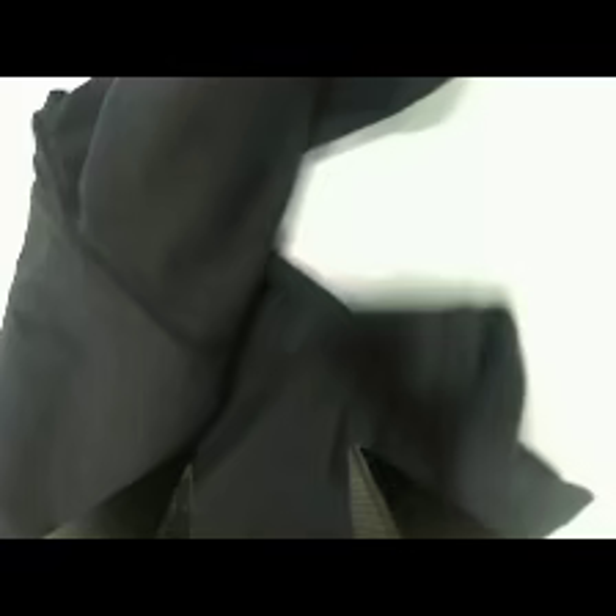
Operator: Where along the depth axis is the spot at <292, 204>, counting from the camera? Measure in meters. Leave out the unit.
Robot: 0.224
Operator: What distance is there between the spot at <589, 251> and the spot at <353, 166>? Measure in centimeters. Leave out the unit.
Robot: 7.9
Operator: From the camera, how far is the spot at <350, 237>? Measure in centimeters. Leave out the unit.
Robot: 22.3
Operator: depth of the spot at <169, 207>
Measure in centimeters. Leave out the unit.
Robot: 20.9
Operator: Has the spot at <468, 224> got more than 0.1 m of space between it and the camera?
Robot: Yes
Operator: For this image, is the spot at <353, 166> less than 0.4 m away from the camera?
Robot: Yes
